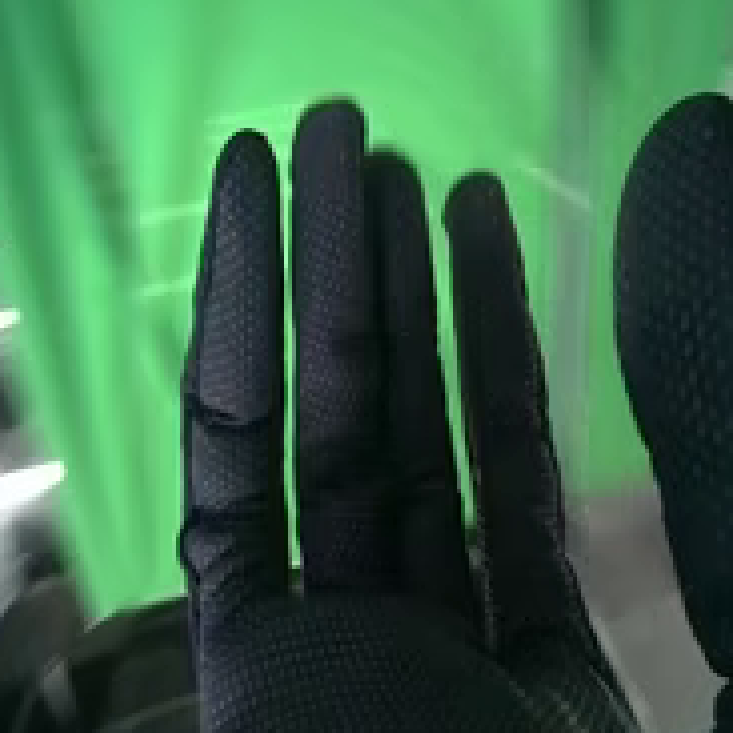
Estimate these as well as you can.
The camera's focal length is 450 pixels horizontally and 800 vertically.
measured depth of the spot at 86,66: 1048 millimeters
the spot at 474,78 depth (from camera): 1109 millimeters
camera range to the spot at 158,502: 1290 millimeters
